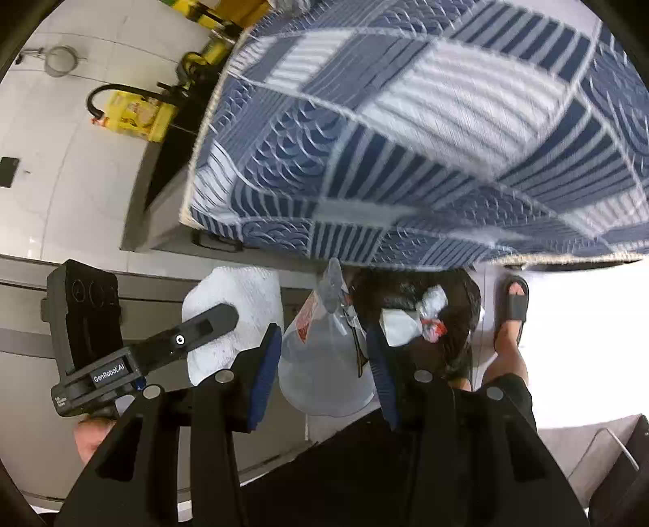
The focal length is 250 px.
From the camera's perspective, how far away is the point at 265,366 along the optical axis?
0.293 feet

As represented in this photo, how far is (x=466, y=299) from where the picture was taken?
1.211 ft

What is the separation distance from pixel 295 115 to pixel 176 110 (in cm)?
67.2

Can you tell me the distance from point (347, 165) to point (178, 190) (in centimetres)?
28.7

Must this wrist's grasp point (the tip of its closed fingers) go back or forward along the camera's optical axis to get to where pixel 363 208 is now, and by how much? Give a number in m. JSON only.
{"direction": "forward", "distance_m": 0.055}

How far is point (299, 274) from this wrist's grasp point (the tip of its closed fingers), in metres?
1.006

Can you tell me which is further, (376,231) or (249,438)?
(249,438)

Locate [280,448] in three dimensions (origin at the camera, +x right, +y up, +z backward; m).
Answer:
(-0.210, -0.911, -1.011)

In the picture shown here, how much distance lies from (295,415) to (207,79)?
1380mm

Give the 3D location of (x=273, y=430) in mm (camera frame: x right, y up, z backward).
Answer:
(-226, -767, -990)

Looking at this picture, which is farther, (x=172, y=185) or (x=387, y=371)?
(x=172, y=185)

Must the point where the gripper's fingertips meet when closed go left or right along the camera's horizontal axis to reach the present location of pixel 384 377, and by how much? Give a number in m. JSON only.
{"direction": "right", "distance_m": 0.022}

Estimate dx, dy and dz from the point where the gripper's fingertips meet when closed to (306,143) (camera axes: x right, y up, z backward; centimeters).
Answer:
(-1.0, 10.8, -0.1)

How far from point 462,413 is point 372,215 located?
0.175 m

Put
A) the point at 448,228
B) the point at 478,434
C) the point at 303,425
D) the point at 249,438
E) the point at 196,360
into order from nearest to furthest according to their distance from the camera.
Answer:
the point at 478,434
the point at 196,360
the point at 448,228
the point at 249,438
the point at 303,425

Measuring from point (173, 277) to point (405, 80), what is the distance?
0.794 metres

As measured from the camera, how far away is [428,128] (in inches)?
3.46

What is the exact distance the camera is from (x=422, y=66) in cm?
8.7

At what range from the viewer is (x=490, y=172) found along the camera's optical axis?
9.3 cm

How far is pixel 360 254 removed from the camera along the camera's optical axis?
29.2 centimetres

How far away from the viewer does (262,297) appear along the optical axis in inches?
6.69

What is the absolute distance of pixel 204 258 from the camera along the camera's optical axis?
2.526 ft

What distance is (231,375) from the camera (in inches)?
3.05

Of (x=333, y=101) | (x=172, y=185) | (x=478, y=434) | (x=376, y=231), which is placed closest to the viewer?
(x=478, y=434)

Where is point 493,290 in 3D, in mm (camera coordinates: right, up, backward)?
(602, -75, -725)

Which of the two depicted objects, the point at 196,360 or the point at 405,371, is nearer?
the point at 405,371

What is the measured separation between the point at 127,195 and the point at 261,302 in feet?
2.294
